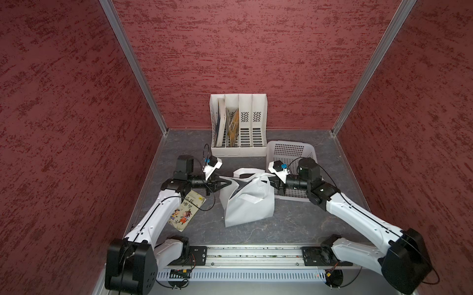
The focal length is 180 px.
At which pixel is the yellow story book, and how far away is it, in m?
(232, 118), 0.970 m
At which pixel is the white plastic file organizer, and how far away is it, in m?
(238, 121), 1.038 m
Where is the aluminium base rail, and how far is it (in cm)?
(235, 257), 76.6 cm
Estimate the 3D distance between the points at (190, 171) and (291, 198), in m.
0.471
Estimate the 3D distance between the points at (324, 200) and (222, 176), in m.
0.360
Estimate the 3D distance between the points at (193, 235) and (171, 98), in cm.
77.4
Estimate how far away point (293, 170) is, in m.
0.668
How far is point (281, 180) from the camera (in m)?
0.660
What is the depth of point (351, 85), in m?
1.012
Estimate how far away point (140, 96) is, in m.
0.976
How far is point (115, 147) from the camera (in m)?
0.788
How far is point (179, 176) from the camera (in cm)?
63.9
